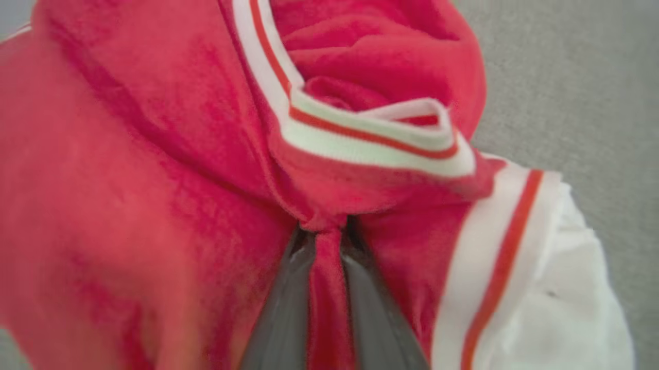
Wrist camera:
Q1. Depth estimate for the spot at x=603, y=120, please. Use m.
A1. 0.127 m.

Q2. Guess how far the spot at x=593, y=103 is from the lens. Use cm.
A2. 12.9 cm.

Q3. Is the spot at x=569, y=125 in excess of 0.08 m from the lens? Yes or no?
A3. Yes.

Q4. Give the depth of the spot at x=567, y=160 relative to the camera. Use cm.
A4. 12.3 cm.

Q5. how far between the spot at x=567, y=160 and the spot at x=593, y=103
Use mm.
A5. 39 mm.

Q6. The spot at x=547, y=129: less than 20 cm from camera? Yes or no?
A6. Yes.

